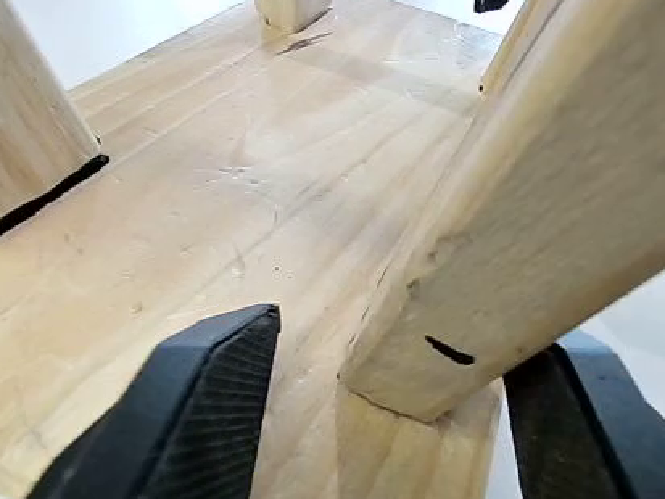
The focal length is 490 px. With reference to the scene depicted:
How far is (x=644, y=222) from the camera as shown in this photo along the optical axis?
0.05 metres

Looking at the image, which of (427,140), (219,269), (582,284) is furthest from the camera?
(427,140)

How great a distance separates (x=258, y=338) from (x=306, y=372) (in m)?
0.03

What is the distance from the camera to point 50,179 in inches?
6.01

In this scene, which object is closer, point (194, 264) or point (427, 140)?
point (194, 264)

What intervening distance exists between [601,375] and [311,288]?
0.270 ft

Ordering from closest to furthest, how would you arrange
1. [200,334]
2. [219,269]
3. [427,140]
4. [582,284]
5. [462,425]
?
[582,284], [200,334], [462,425], [219,269], [427,140]

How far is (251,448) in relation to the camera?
0.289 ft

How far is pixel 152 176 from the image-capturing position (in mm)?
167

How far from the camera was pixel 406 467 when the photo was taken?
10.1cm

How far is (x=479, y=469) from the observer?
101mm

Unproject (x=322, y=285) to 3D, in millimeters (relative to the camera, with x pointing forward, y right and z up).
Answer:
(136, -3, -10)

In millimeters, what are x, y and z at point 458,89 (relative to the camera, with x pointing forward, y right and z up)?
(233, 60, 77)

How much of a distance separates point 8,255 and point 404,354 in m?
0.11

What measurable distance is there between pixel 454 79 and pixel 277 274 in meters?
0.16

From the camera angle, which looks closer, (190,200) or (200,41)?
(190,200)

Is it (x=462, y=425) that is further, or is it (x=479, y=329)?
(x=462, y=425)

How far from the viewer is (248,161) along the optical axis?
0.18 m

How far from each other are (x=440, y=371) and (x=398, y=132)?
13.5cm

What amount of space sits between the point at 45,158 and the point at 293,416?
102 millimetres

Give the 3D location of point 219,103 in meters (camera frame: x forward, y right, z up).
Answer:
(0.206, -0.044, 0.057)

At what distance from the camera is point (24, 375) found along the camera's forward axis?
11.2 cm

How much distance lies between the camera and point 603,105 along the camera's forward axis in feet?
0.14
